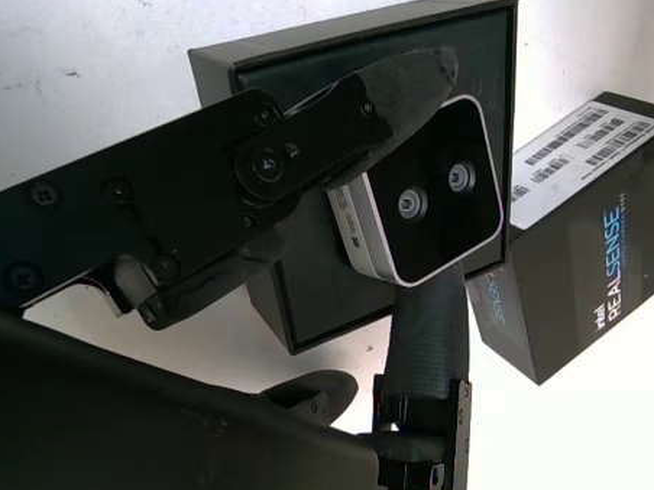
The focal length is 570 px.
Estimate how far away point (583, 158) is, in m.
0.220
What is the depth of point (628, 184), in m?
0.220
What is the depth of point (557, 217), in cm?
21.0
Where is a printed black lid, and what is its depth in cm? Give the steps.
Location: (588, 233)
Edges: (536, 381), (637, 100)
Size in the image = sqrt((637 - 536)**2 + (381 - 100)**2) = 299 px
True size ~ 12.6 cm
Depth = focal length * true size / size in the image = 570 * 12.6 / 299 = 24.0 cm
